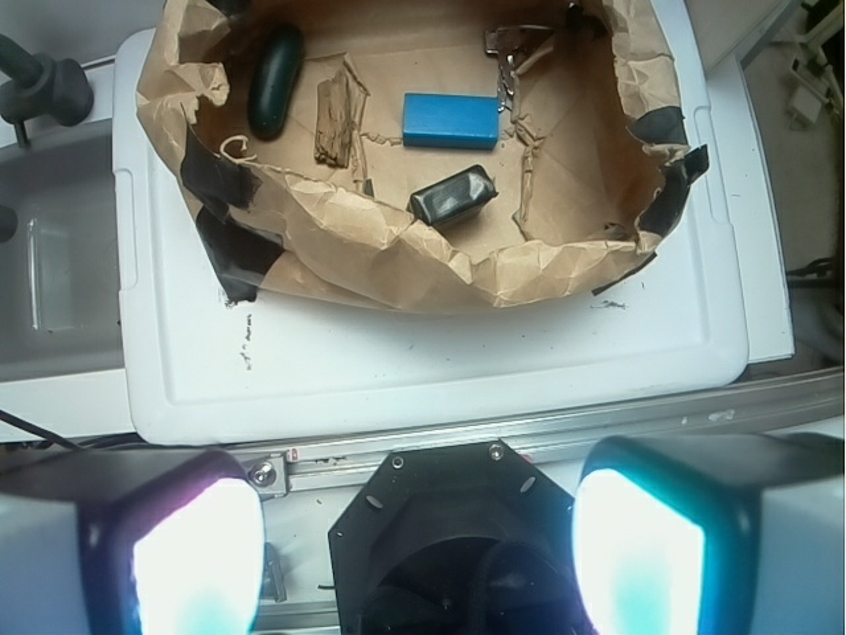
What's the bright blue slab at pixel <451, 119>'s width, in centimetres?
approximately 3.5 cm

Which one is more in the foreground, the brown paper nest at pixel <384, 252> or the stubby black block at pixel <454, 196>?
the brown paper nest

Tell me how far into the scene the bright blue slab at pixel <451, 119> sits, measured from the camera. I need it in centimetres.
approximately 27.9 cm

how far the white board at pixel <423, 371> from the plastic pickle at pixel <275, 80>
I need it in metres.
approximately 0.213 m

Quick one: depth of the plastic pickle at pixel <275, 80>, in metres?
approximately 0.276 m

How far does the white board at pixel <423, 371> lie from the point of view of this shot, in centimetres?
approximately 28.5 cm

